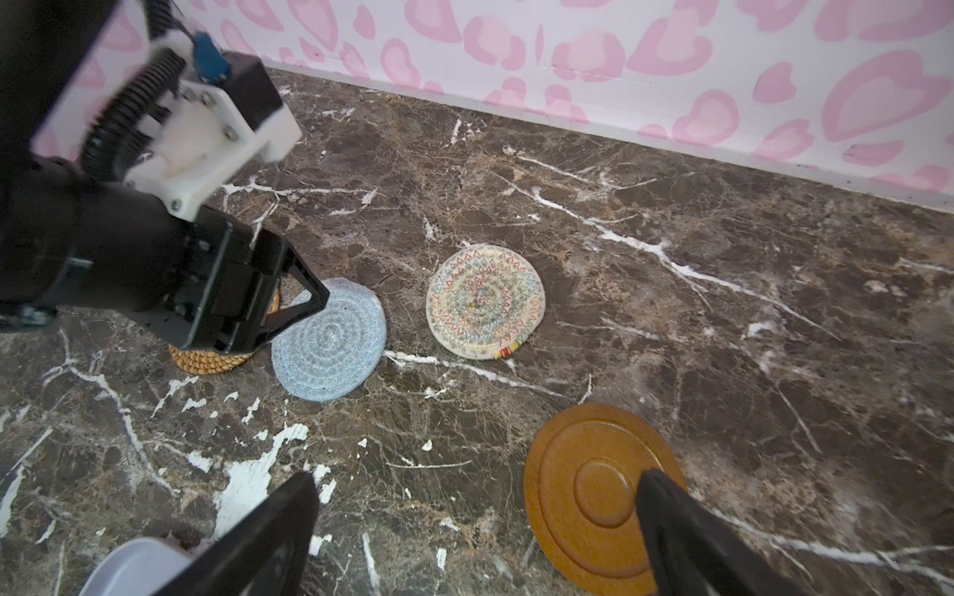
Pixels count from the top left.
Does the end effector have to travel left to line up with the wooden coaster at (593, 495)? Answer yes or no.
No.
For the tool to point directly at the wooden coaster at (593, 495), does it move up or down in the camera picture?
Down.
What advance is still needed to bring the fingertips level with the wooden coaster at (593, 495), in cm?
~8.6 cm.
